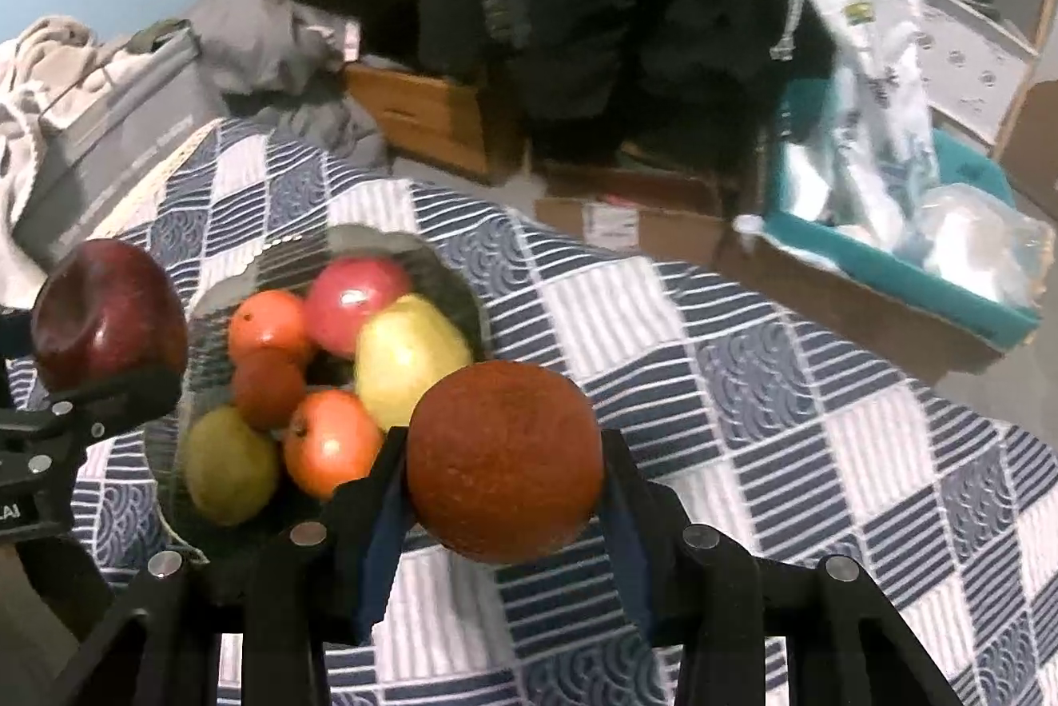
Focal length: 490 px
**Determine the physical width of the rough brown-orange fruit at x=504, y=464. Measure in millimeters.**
42 mm

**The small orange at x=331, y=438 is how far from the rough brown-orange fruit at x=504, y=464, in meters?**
0.177 m

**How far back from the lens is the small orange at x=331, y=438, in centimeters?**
24.4 cm

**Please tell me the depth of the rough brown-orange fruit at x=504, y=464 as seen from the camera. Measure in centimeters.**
9.6 cm

